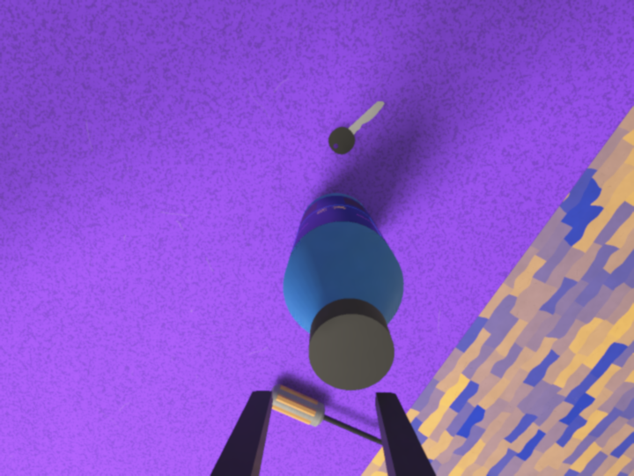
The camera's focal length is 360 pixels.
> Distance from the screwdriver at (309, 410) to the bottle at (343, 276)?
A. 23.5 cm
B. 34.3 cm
A. 23.5 cm
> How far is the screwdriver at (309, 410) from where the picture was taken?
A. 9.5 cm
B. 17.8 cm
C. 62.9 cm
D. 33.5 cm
D. 33.5 cm
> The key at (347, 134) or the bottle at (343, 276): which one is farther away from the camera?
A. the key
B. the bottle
A. the key
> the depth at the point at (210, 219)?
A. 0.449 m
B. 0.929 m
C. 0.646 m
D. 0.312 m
D. 0.312 m
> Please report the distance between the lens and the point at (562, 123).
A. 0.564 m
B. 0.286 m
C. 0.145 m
B. 0.286 m
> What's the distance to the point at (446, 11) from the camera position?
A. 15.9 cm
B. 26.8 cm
B. 26.8 cm
